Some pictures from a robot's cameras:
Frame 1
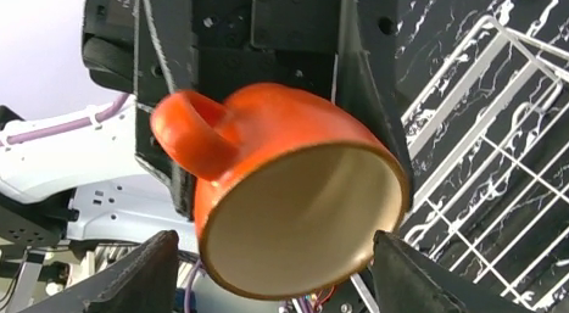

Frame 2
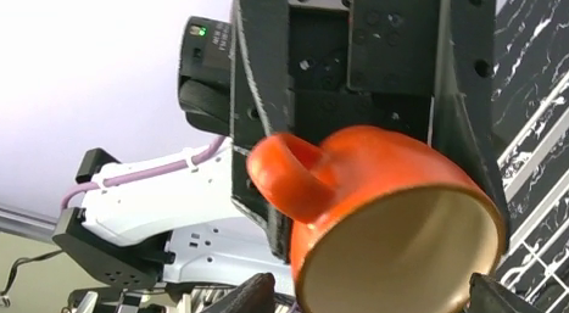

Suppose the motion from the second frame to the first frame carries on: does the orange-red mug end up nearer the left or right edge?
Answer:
left
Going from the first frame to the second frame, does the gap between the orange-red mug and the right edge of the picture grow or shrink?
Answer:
shrink
